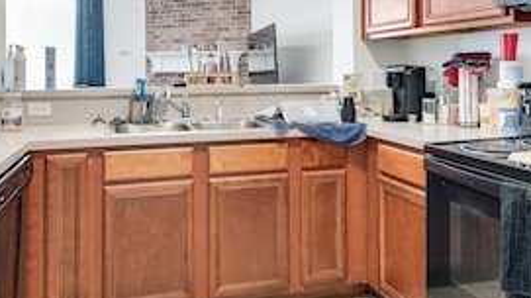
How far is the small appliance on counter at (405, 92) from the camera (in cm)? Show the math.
Endpoints: (405, 64), (405, 120)
Actual size ≈ 29.0 cm
Size in pixels = 120 - 64 = 56 px
Focal length ≈ 540 px
Depth = focal length · actual size / size in pixels = 540 · 29.0 / 56 = 279.6 cm
